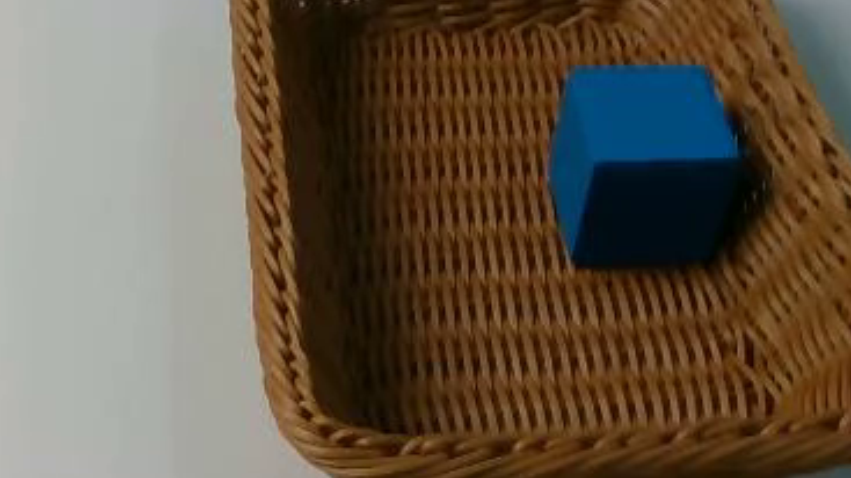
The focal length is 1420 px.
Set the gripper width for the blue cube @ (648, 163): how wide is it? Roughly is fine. 7 cm.
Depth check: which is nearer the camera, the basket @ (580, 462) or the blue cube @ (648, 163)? The basket.
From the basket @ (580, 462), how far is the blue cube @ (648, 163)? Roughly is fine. 13 cm.
